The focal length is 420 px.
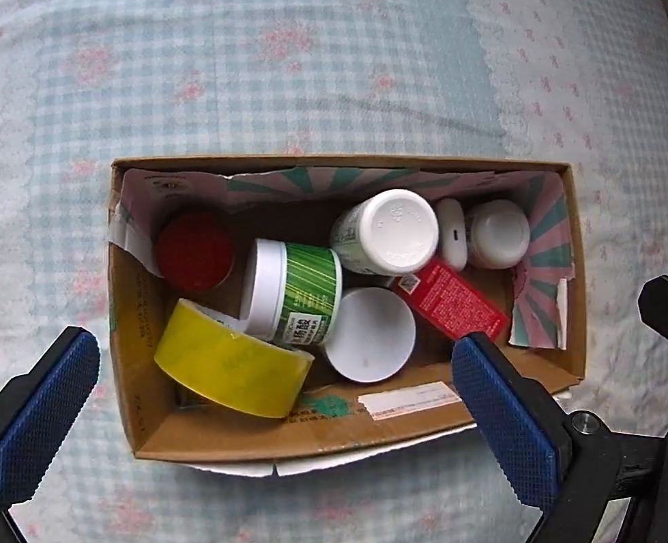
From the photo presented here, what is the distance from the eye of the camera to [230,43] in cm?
30.7

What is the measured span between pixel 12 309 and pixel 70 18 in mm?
265

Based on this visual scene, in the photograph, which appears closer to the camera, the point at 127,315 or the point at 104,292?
the point at 127,315

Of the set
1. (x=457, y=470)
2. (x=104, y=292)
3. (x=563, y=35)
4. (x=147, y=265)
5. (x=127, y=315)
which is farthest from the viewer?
(x=563, y=35)

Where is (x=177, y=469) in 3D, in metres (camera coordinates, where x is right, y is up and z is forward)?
(-0.119, -0.164, 0.296)

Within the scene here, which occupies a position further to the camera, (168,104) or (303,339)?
(168,104)

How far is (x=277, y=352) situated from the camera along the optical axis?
23.1 cm

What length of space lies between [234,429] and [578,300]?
25.7 cm

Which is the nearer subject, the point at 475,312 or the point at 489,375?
the point at 489,375

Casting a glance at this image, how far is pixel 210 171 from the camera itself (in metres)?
0.23

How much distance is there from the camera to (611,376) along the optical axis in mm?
394

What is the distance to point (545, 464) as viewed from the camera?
0.241ft

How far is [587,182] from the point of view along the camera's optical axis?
39.0cm

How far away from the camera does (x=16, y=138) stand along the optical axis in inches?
10.49

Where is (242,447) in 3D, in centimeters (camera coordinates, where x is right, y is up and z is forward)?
(-5.0, -10.4, 22.6)

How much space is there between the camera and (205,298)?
11.69 inches

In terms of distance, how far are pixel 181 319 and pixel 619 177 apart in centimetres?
47.5

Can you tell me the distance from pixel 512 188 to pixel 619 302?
0.23m

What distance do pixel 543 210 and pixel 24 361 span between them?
0.44 metres

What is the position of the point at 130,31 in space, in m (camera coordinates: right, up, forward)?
(-0.172, 0.205, 0.287)

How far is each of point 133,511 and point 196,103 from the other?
34.8 cm

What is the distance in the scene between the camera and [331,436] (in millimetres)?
240

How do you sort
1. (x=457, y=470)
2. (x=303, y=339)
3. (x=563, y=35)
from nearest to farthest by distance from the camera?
(x=303, y=339), (x=457, y=470), (x=563, y=35)
